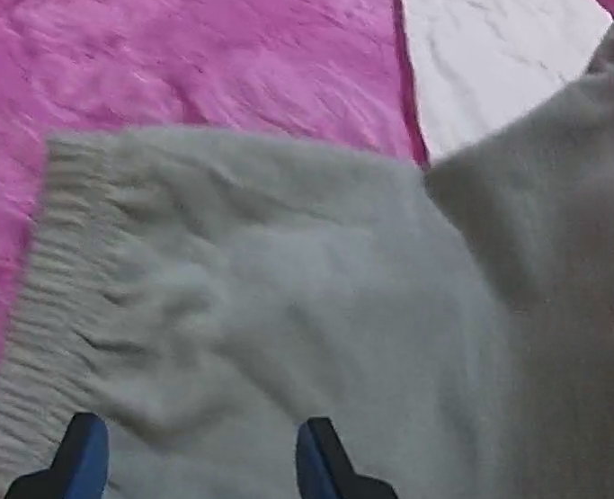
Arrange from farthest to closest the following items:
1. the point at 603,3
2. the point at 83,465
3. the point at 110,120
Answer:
the point at 603,3, the point at 110,120, the point at 83,465

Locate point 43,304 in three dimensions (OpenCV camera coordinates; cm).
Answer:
(-7.5, 1.5, 14.5)

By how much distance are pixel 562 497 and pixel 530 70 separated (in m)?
0.324

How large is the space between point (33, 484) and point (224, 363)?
0.082 metres

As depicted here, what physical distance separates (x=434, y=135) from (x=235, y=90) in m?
0.105

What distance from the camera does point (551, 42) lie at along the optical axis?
42.3 cm

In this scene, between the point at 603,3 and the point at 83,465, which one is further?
the point at 603,3

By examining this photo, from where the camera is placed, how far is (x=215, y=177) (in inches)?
7.20

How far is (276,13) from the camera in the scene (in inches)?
12.91

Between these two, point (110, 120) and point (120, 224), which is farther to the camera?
point (110, 120)

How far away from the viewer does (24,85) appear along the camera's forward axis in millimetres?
237

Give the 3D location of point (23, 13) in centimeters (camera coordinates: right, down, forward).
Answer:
(-16.4, -14.8, 28.0)

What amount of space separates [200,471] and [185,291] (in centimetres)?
5.5

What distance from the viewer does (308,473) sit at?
103 millimetres

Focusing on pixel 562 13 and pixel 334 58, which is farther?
pixel 562 13

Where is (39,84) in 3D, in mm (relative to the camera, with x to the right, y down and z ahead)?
(-128, -84, 240)

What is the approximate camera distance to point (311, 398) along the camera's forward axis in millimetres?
162

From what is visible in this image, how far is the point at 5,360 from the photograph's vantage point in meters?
0.132

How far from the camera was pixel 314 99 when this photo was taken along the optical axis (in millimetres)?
275

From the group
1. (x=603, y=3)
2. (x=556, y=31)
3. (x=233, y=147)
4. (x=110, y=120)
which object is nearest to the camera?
(x=233, y=147)

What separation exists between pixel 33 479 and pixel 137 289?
82 millimetres

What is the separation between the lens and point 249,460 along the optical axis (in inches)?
5.90

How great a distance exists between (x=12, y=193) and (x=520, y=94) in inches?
12.24
